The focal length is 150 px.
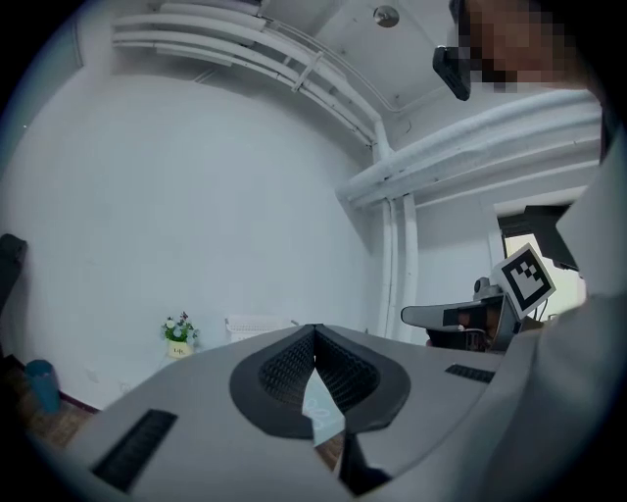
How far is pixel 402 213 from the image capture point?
3.713 feet

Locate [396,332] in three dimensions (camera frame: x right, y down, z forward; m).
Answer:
(0.626, 0.615, 0.950)

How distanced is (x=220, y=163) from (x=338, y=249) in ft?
3.581

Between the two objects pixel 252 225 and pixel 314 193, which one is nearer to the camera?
pixel 252 225

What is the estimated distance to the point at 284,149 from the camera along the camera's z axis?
1.066 meters

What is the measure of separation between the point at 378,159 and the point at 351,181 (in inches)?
18.33

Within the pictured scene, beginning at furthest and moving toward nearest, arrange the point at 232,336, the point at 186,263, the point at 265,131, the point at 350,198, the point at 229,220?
the point at 350,198, the point at 265,131, the point at 229,220, the point at 186,263, the point at 232,336

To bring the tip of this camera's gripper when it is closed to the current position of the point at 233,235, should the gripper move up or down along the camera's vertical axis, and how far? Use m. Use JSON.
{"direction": "up", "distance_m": 0.144}

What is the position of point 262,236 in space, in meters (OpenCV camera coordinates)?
(-0.320, -0.092, 0.894)

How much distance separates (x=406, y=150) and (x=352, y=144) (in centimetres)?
117.2

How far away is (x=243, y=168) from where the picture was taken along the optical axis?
0.864m

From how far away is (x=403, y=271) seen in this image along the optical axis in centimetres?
102.8

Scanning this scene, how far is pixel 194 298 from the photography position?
2.076 ft

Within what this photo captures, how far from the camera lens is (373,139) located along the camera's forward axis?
132.7 centimetres

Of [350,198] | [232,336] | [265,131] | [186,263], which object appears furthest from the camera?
[350,198]

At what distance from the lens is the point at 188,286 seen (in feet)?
2.052

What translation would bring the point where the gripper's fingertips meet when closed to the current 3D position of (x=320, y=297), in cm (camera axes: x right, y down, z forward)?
(4.9, 29.7, 98.1)

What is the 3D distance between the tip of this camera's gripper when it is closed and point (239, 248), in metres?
0.827

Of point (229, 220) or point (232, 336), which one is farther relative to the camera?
point (229, 220)

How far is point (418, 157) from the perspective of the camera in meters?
0.720

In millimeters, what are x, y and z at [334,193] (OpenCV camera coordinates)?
(199, -541, 1322)

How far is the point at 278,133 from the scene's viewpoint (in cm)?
104.9

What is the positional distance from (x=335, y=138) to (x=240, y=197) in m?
1.365

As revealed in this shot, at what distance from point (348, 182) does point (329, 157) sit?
0.409m

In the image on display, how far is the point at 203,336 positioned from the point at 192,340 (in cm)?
13.7

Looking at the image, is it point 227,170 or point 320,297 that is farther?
point 320,297

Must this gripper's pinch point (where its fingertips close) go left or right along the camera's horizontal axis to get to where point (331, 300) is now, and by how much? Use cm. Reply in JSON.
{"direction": "right", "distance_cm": 13.9}
